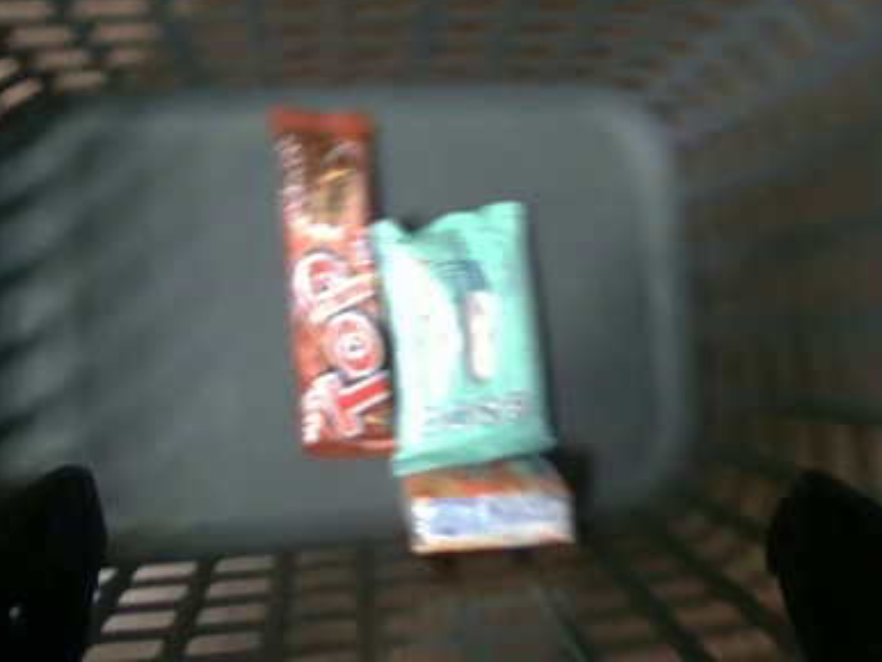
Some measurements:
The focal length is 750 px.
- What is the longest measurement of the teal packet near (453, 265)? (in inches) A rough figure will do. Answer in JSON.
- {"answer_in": 5}
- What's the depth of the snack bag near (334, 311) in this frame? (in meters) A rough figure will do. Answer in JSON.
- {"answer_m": 0.37}
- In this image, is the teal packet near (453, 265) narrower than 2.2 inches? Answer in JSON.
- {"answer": false}
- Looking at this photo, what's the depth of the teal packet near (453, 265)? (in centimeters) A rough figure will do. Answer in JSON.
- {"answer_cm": 38}
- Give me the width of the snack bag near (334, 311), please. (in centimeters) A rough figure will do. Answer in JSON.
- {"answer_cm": 4}
